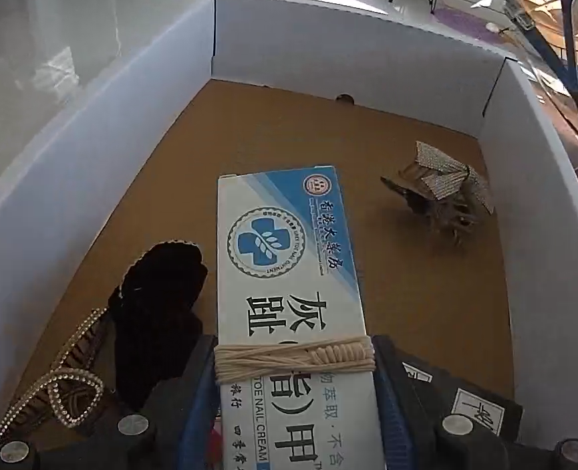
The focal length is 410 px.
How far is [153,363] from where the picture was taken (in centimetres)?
17.8

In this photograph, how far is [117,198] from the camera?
287mm

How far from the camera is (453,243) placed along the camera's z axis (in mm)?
299

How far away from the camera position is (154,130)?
319 mm

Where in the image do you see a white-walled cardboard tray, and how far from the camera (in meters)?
(355, 39), 0.360 meters

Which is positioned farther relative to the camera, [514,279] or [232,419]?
[514,279]

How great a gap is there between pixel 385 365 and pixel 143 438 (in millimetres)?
61

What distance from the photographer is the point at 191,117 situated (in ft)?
1.21

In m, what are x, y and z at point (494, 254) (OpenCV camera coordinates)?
(0.162, 0.015, 0.296)

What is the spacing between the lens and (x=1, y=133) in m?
1.29

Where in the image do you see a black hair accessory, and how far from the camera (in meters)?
(161, 313), 0.194 meters

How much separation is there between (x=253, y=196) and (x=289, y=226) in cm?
1.7

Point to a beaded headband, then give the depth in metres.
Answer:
(61, 387), 0.174 metres

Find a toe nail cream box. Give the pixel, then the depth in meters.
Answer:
(301, 380), 0.100 meters

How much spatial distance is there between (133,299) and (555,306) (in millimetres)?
236

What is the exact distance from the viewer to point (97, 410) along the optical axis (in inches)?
7.12

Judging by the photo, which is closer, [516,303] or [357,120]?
[516,303]

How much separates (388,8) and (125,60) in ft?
7.74

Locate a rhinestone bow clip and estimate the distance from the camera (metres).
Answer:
(442,193), 0.268 metres

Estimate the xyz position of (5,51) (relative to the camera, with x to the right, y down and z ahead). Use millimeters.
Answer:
(-1556, -1018, 1704)

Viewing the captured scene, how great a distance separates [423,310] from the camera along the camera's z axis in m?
0.26

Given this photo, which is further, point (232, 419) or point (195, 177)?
point (195, 177)
